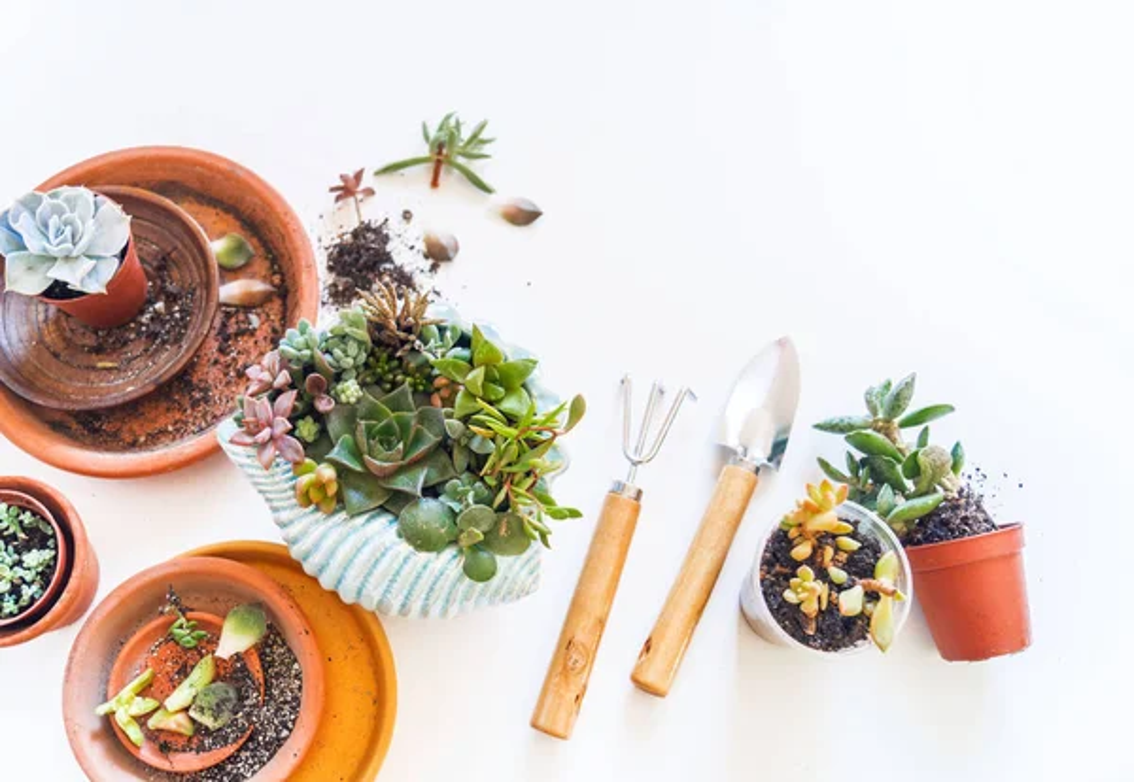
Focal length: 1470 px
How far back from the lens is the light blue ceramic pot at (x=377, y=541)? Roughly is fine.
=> 69 centimetres.
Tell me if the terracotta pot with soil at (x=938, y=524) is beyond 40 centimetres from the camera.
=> Yep.
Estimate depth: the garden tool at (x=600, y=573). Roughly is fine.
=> 79 centimetres.
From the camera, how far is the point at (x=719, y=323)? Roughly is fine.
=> 86 centimetres.
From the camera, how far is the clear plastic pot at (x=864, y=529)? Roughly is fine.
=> 78 centimetres.
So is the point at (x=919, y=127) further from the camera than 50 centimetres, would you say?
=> Yep.
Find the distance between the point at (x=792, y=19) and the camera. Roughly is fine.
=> 91 centimetres.
